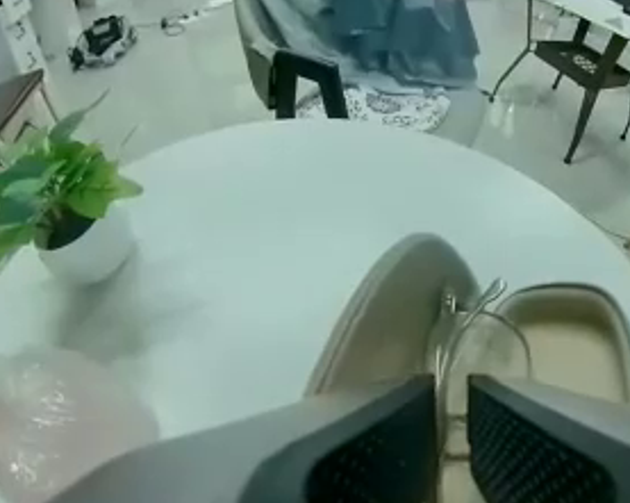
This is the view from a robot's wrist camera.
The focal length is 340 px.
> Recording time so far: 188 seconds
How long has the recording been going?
The recording has been going for 188 seconds.
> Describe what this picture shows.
A gripper reaches over a round white table with an open case, wire-framed glasses, a potted green plant and a crinkly clear plastic item, with a cloth-draped chair behind it.
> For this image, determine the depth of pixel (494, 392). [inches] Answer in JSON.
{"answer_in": 3.5}
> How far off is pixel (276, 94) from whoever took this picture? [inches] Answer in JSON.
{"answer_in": 21.3}
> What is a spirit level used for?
A spirit level is used to check whether a surface is perfectly horizontal or vertical.
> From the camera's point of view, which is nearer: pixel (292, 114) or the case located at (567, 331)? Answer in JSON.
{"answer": "case located at (567, 331)"}
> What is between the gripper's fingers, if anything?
A pair of thin wire-framed glasses is between the gripper's fingers.
